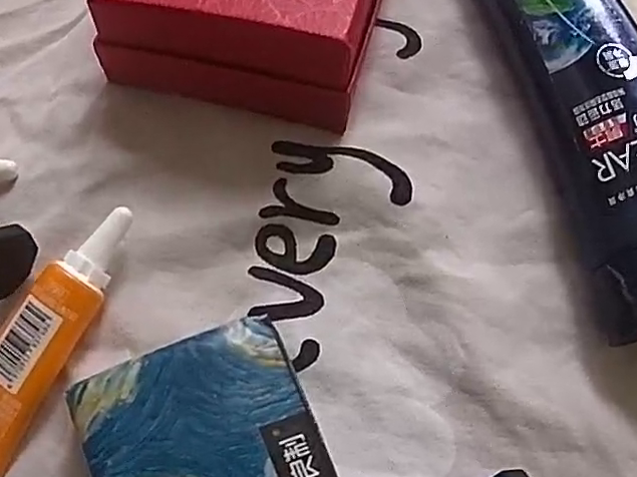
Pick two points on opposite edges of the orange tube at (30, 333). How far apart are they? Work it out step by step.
Physical size ~ 1.8 cm
Edge pixels: (5, 318), (72, 358)
Apparent size = sqrt((72 - 5)**2 + (358 - 318)**2) = 78 px
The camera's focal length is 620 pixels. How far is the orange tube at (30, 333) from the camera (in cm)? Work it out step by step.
Distance from the camera = focal length * physical size / apparent size = 620 * 1.8 / 78 = 14.3 cm
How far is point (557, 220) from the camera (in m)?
0.15
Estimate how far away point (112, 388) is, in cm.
11.8
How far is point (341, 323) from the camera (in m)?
0.14
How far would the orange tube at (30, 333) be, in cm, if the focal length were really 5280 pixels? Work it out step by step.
Distance from the camera = focal length * physical size / apparent size = 5280 * 1.8 / 78 = 121.8 cm
